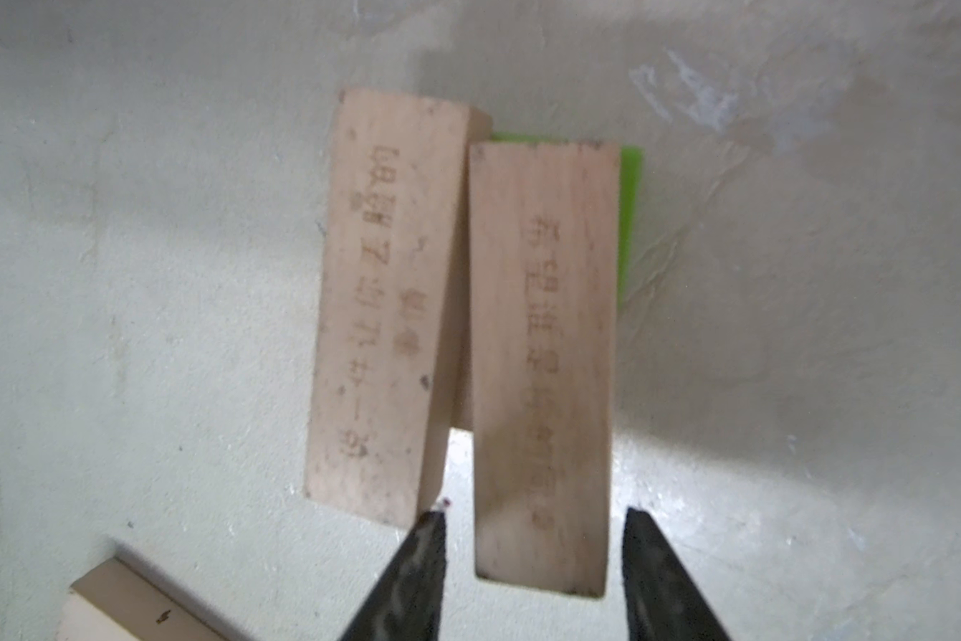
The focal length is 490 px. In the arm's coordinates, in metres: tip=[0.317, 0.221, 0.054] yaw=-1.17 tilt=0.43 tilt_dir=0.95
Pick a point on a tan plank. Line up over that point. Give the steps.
Tan plank: at (545, 191)
Going straight down, the gripper lands at: (530, 547)
Offset right in the picture ≈ 0.004 m
Offset up in the picture ≈ 0.063 m
Picture right, in the arm's axes = (cos(yaw), sin(yaw)) = (cos(-1.17), sin(-1.17)) = (0.390, -0.921)
Picture up, in the arm's axes = (-sin(yaw), cos(yaw)) = (0.921, 0.390)
Move = offset right * picture right + offset up * picture up = 0.004 * (0.390, -0.921) + 0.063 * (0.921, 0.390) = (0.060, 0.021) m
New position = tip + move = (0.317, 0.221) + (0.060, 0.021) = (0.377, 0.242) m
Distance to move = sqrt(0.060^2 + 0.021^2) = 0.064 m
Lined up to begin with (within 0.02 m)? 0.064 >= 0.02, so no
